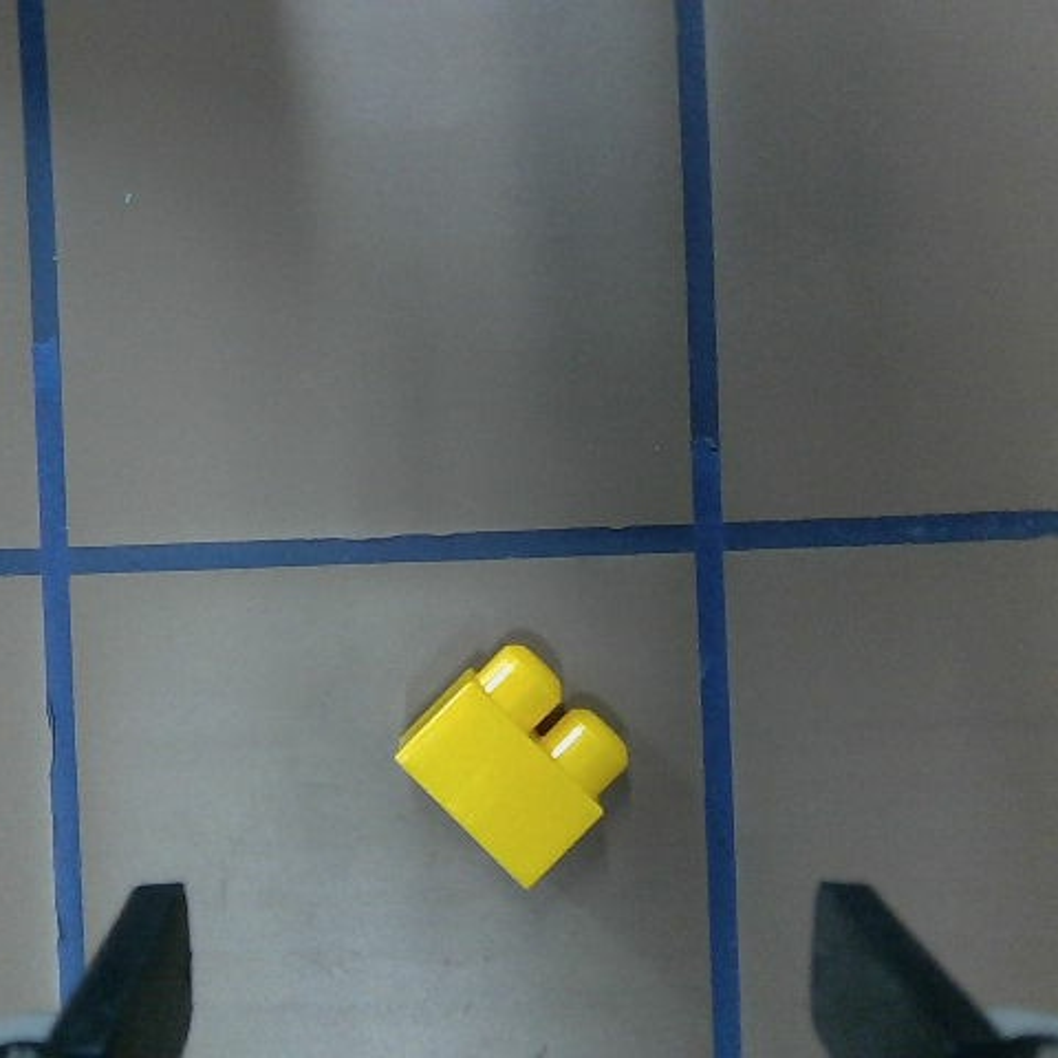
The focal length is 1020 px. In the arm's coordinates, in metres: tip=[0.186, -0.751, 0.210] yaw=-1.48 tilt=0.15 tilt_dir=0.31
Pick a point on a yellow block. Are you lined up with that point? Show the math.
Yellow block: pixel (519, 787)
Where the gripper would land: (489, 723)
Offset right in the picture ≈ 0.009 m
Offset up in the picture ≈ -0.022 m
Picture right, in the arm's axes = (cos(yaw), sin(yaw)) = (cos(-1.48), sin(-1.48)) = (0.091, -0.996)
Picture up, in the arm's axes = (-sin(yaw), cos(yaw)) = (0.996, 0.091)
Move = offset right * picture right + offset up * picture up = 0.009 * (0.091, -0.996) + (-0.022) * (0.996, 0.091) = (-0.021, -0.011) m
New position = tip + move = (0.186, -0.751) + (-0.021, -0.011) = (0.165, -0.762) m
Length of the move = sqrt((-0.021)^2 + (-0.011)^2) = 0.024 m
Lined up (within 0.02 m)? 0.024 >= 0.02, so no
